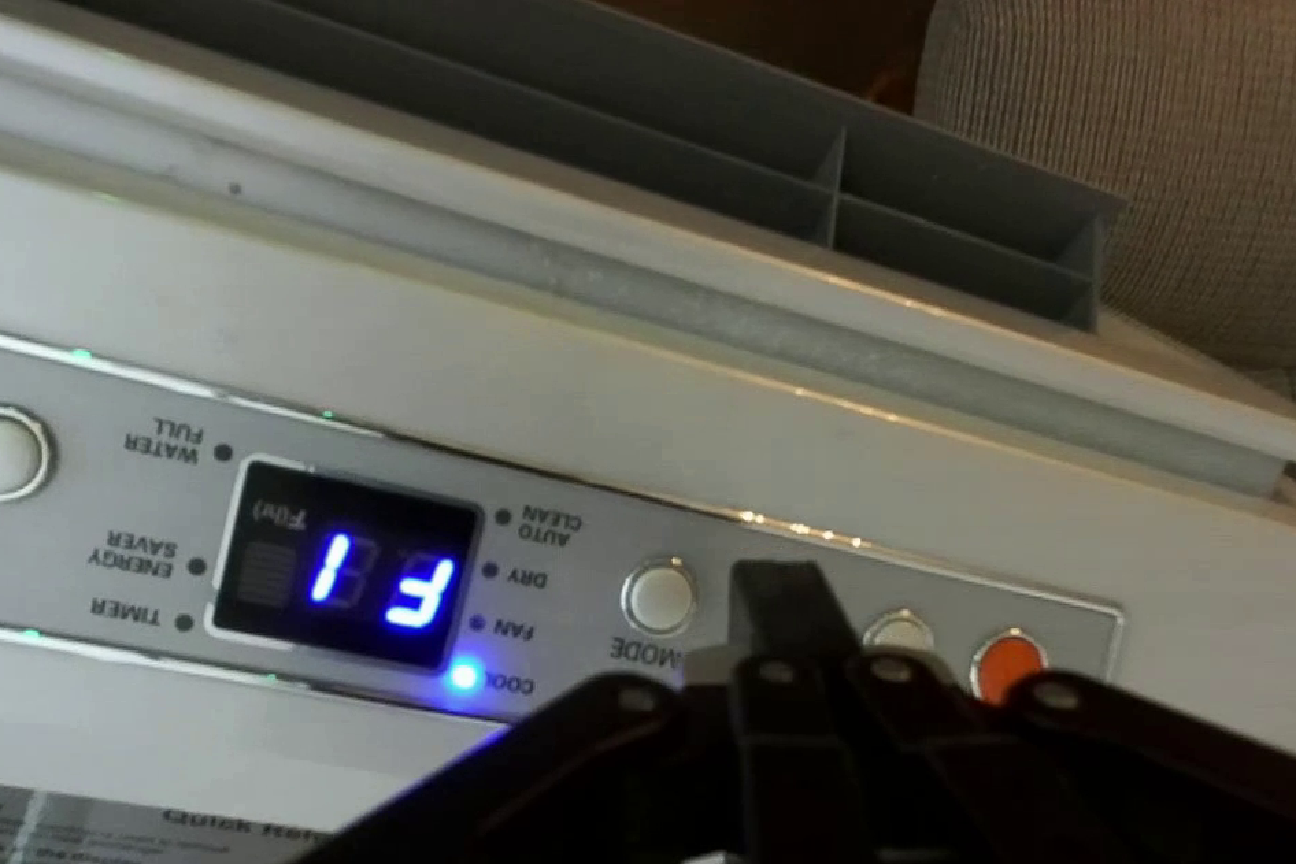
As the image shows it, is the display @ [347, 564] left or right of the grey control strip @ [74, 493]?
right
Compared to the white MODE button @ [658, 599], is the grey control strip @ [74, 493] more to the left or to the right in this photo?
left
Which way along the image's horizontal axis does the white MODE button @ [658, 599] need to go to meet the glowing blue light @ [463, 675]? Reply with left or right.
left
Which direction in the image, down or up, should the glowing blue light @ [463, 675] be moved toward the grey control strip @ [74, 493]?
up
In the robot's view, is the white MODE button @ [658, 599] wider than 1in?
no
